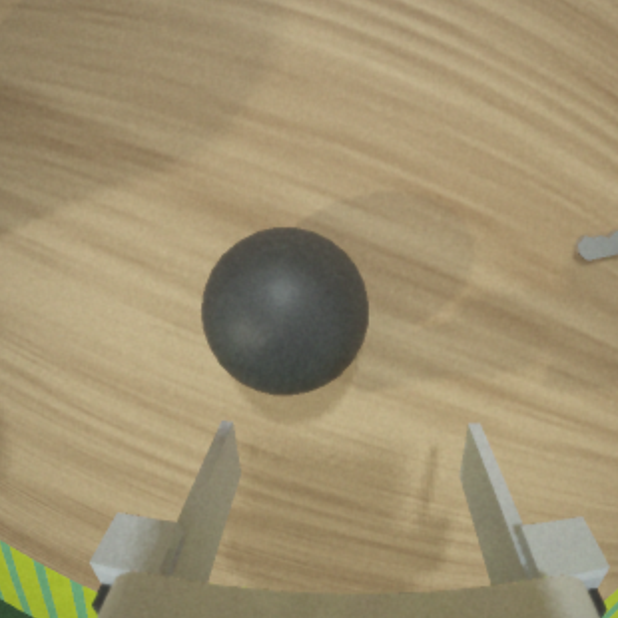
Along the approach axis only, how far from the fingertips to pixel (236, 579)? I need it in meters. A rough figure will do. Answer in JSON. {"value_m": 0.03}
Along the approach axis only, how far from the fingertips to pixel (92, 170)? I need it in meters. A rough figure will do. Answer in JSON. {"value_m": 0.04}
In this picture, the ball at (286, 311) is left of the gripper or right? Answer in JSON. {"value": "left"}
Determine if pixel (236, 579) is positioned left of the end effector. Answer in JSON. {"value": true}
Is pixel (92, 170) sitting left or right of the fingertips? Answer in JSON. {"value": "left"}
